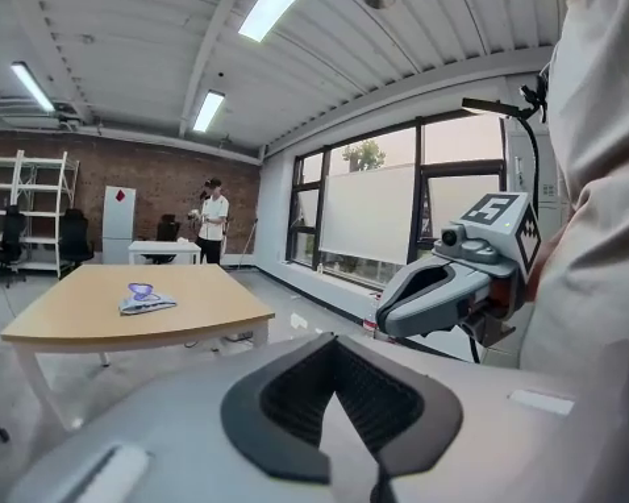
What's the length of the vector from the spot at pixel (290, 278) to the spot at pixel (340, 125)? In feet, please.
roughly 9.4 ft
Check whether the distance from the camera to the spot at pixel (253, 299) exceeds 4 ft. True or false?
false
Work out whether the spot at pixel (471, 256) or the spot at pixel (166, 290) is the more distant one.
The spot at pixel (166, 290) is farther.
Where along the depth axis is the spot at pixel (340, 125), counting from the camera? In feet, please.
9.1 ft, roughly.
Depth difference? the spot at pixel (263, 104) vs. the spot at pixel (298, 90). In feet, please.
It's 1.3 ft farther away.
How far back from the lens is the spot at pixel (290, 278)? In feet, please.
Looks like 12.5 ft.
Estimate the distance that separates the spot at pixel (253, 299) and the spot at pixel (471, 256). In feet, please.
Best guess: 3.3 ft.
